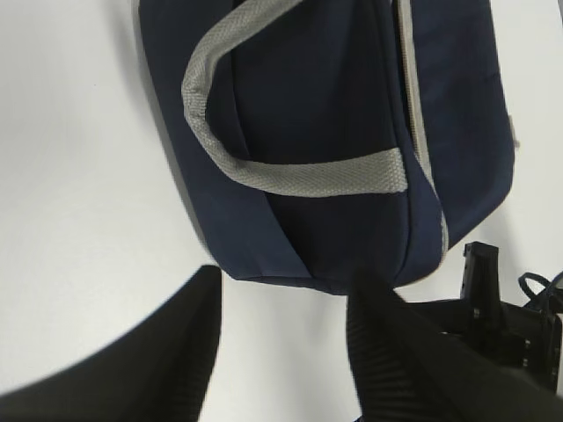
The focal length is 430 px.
Question: What would it take, sideways and vertically, for the arm to point at the grey strap handle?
A: 4.0 centimetres left; 1.2 centimetres up
B: 4.0 centimetres right; 1.2 centimetres up
Answer: B

Question: The bag at (340,136): how do the jaws need to move on all three axes to get there?
A: 2.6 centimetres right; 2.4 centimetres down; 10.8 centimetres forward
B: 2.6 centimetres left; 2.4 centimetres up; 10.8 centimetres forward
C: 2.6 centimetres left; 2.4 centimetres down; 10.8 centimetres forward
D: 2.6 centimetres right; 2.4 centimetres up; 10.8 centimetres forward
Answer: D

Question: Teleop check — nudging the hand 20 centimetres forward, would it still be short of the grey strap handle?
A: Yes
B: No
Answer: B

